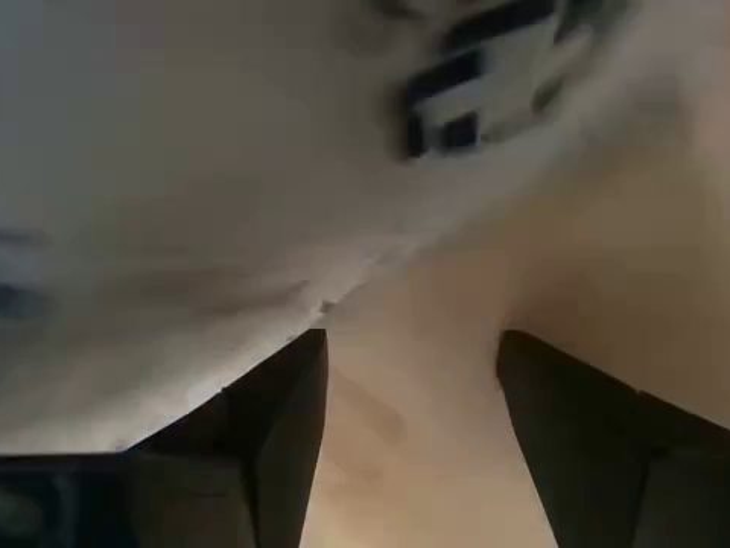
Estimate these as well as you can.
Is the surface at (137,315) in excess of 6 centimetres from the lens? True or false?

True

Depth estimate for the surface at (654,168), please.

3.4 inches

